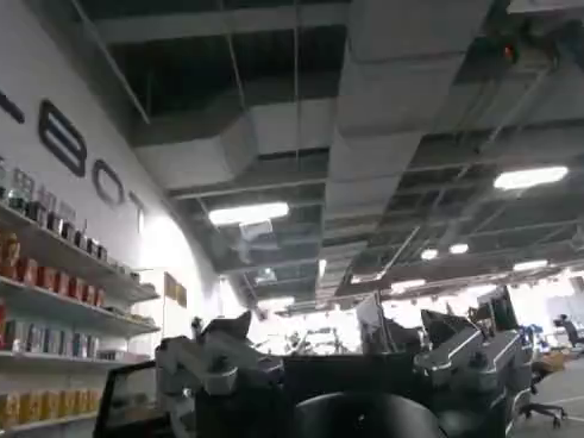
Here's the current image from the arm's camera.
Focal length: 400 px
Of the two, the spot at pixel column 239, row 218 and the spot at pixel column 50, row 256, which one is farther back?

spot at pixel column 239, row 218

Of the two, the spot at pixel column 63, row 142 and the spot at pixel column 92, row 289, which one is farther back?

spot at pixel column 63, row 142

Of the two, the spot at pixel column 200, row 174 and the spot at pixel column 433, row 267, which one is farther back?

spot at pixel column 433, row 267

